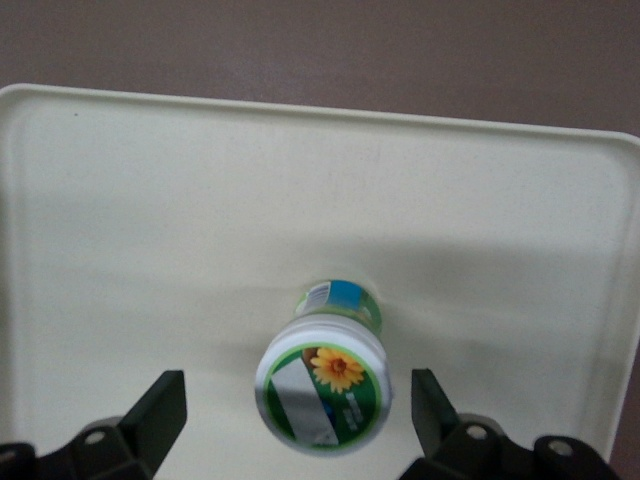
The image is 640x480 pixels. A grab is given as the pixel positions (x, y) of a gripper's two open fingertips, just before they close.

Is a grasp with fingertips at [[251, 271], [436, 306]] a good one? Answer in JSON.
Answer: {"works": false, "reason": "slips"}

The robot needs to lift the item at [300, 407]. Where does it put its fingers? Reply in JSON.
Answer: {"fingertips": [[247, 342], [411, 379]]}

